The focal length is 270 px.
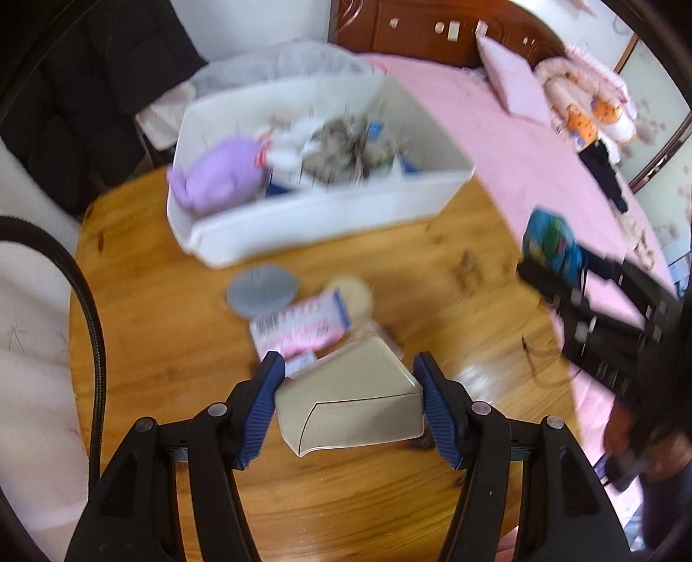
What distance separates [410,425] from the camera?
4.01 inches

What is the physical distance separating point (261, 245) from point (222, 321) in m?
0.083

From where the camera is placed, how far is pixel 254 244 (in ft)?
0.767

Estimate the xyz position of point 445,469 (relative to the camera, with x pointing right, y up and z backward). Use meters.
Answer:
(0.098, -0.177, -0.202)

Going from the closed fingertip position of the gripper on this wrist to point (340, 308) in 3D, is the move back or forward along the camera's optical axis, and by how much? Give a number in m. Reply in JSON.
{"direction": "forward", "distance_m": 0.093}

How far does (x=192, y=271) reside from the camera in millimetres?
249

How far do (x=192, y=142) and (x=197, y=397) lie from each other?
0.995ft

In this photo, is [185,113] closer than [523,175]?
Yes

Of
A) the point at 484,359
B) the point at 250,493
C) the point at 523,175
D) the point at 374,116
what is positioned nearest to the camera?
the point at 250,493

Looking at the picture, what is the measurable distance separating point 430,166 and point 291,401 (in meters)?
0.275

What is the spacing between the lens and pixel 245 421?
7.4 cm

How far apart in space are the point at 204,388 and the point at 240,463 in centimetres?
18.2

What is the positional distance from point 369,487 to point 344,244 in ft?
0.800

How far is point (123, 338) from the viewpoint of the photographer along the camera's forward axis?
213 mm

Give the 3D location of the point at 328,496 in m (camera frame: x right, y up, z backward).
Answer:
(-0.017, -0.188, -0.184)

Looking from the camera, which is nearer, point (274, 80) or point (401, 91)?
point (401, 91)

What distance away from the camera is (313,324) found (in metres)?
0.219

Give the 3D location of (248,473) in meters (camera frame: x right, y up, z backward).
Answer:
(-0.090, -0.168, -0.185)

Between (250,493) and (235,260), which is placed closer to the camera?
(250,493)

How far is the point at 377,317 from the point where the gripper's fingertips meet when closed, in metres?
0.124

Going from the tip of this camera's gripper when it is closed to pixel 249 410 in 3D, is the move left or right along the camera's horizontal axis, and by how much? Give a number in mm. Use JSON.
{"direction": "left", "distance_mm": 33}

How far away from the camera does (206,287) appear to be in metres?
0.245

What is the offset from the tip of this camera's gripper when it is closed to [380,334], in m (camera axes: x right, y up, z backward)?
(0.032, -0.008, -0.114)

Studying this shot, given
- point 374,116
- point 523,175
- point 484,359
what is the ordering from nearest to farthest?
point 484,359 < point 374,116 < point 523,175

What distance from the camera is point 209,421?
0.069 meters

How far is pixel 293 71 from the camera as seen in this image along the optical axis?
0.460 metres

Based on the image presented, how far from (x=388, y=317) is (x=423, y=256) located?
0.081m
